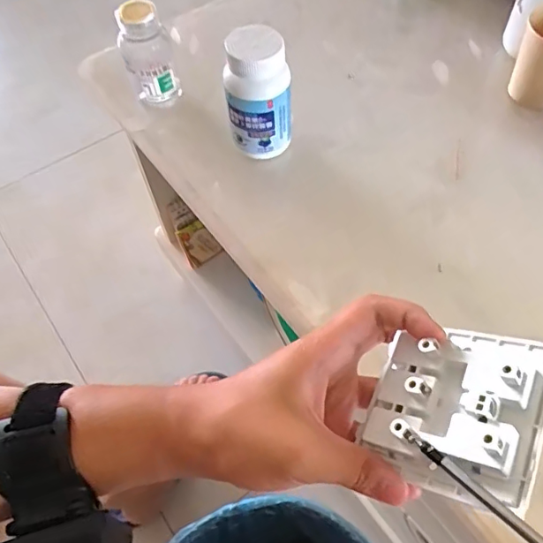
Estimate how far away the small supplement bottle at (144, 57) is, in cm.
51.6
